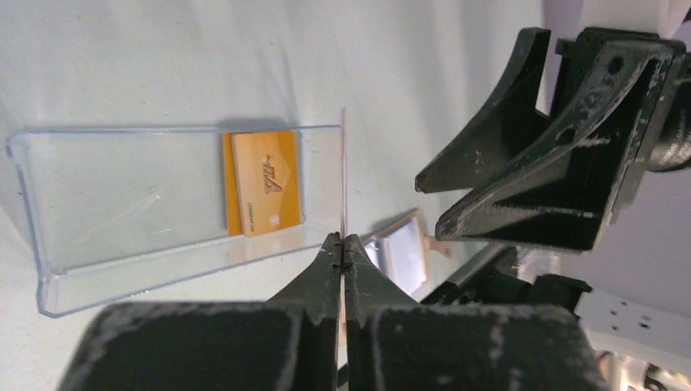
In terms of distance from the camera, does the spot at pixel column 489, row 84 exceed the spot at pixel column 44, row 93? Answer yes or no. yes
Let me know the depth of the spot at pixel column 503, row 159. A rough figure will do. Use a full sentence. The spot at pixel column 503, row 159 sits 0.23 m from the camera.
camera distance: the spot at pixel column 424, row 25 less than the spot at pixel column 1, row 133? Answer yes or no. no
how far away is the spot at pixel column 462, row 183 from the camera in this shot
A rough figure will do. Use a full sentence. In camera coordinates, the spot at pixel column 462, row 183 has a depth of 0.24 m.
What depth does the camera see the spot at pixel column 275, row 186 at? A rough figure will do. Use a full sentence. Along the camera's viewing axis, the spot at pixel column 275, row 186 is 0.30 m out.
